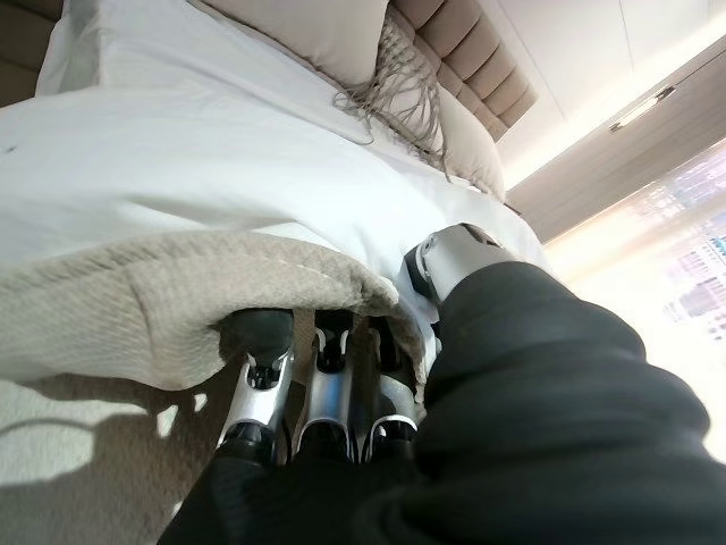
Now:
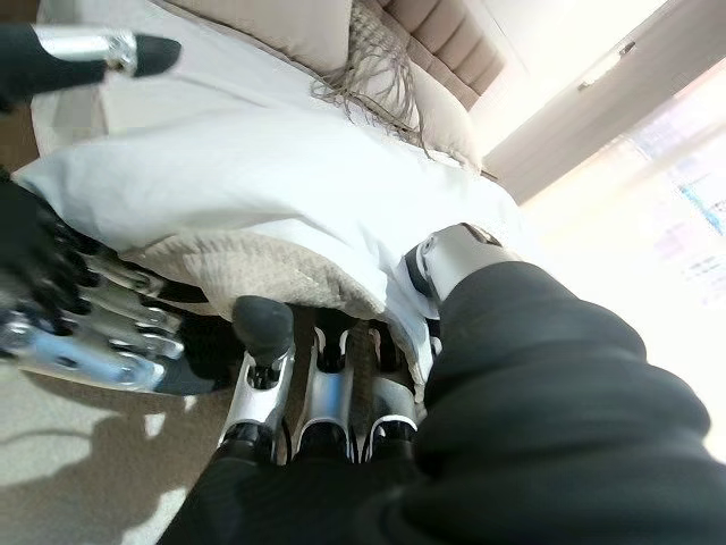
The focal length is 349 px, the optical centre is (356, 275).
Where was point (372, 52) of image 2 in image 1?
[400, 70]
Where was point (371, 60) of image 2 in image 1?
[398, 78]
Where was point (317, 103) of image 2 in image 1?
[336, 114]
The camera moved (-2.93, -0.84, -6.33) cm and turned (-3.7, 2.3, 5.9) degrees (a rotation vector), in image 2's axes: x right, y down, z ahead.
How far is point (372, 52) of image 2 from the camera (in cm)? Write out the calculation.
Match in image 1: (400, 70)
Lens distortion: small
Without the rotation = (400, 70) rotated by (3.7, -2.3, -5.9) degrees = (364, 36)
Disparity in y = 36 - 52 = -16 px
Pixels from centre = 36 - 275 = -239 px
Depth = (focal length * move down - pixels from centre * move ahead) / disparity = (349 * (-0.84) - (-239) * (-6.33)) / (-16) = (-293.16 - 1512.87) / (-16) = -1806.03 / (-16) = 112.9 cm
